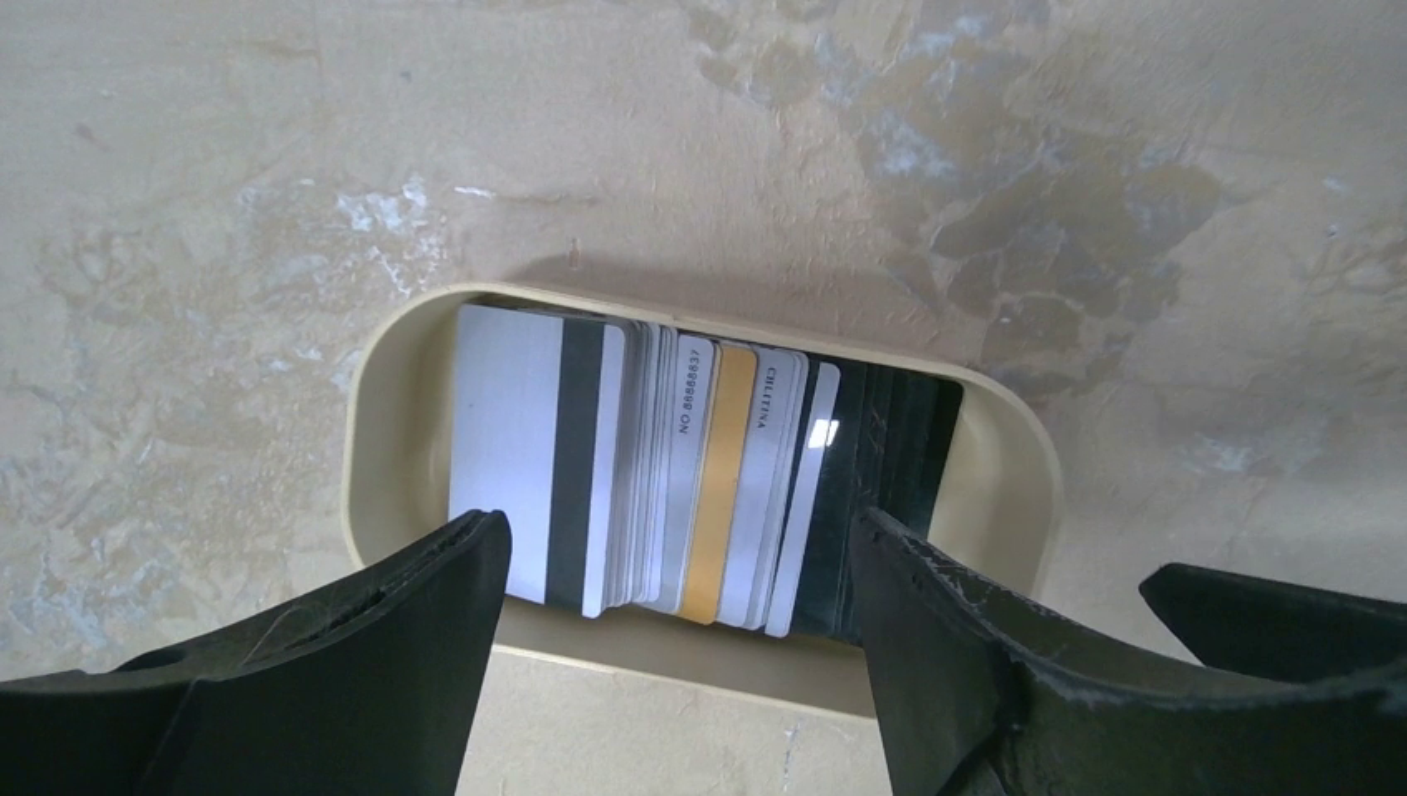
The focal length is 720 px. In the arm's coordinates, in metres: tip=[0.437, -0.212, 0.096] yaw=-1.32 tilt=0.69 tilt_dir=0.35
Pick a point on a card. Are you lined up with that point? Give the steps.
Card: pixel (735, 377)
Spot straight below the gripper: (703, 460)
Error right in the image: about 0.009 m
Error up in the image: about 0.024 m
Image right, in the arm's axes = (cos(yaw), sin(yaw)) = (cos(-1.32), sin(-1.32)) = (0.248, -0.969)
Image up, in the arm's axes = (-sin(yaw), cos(yaw)) = (0.969, 0.248)
Move = error right * image right + error up * image up = 0.009 * (0.248, -0.969) + 0.024 * (0.969, 0.248) = (0.025, -0.003) m
New position = tip + move = (0.437, -0.212) + (0.025, -0.003) = (0.462, -0.215) m
Distance to move = sqrt(0.025^2 + (-0.003)^2) = 0.025 m
Lined up (within 0.02 m)? 0.025 >= 0.02, so no
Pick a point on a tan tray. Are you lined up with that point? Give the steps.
Tan tray: pixel (999, 490)
Spot straight below the gripper: (703, 460)
Error right in the image: about 0.090 m
Error up in the image: about -0.012 m
Image right, in the arm's axes = (cos(yaw), sin(yaw)) = (cos(-1.32), sin(-1.32)) = (0.248, -0.969)
Image up, in the arm's axes = (-sin(yaw), cos(yaw)) = (0.969, 0.248)
Move = error right * image right + error up * image up = 0.090 * (0.248, -0.969) + (-0.012) * (0.969, 0.248) = (0.011, -0.090) m
New position = tip + move = (0.437, -0.212) + (0.011, -0.090) = (0.448, -0.302) m
Distance to move = sqrt(0.011^2 + (-0.090)^2) = 0.091 m
Lined up (within 0.02 m)? 0.091 >= 0.02, so no
